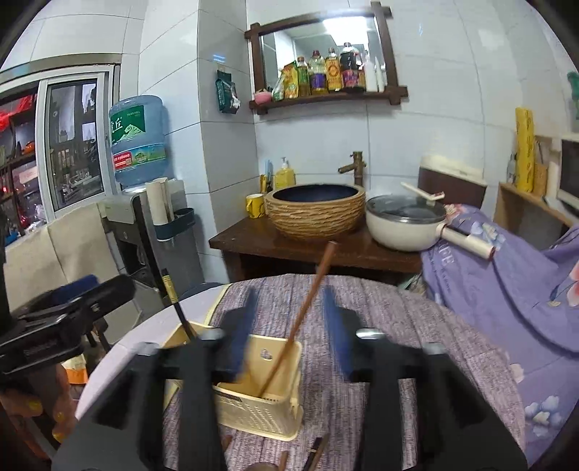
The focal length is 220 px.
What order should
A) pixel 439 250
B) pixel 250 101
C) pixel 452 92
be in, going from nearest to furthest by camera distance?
pixel 439 250, pixel 452 92, pixel 250 101

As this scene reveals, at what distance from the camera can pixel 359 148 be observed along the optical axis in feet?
3.106

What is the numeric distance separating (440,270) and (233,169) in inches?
36.67

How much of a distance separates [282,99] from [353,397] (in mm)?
1085

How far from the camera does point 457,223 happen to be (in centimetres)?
54.0

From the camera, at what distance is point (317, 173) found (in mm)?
1075

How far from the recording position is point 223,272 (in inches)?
39.99

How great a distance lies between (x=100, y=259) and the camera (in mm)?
796

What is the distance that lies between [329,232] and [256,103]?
74.6 centimetres

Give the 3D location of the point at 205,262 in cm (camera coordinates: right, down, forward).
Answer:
(-41.8, 14.5, 104.7)

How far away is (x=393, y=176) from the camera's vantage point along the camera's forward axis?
3.050ft

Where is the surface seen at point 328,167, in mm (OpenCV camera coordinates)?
(192, -319, 1041)

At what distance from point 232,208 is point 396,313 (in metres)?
0.830

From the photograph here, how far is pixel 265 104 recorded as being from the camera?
37.18 inches

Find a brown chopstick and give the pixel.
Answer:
[300, 319]

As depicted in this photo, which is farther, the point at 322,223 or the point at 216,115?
the point at 216,115

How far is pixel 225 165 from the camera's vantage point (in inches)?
36.94

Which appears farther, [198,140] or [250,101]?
[250,101]
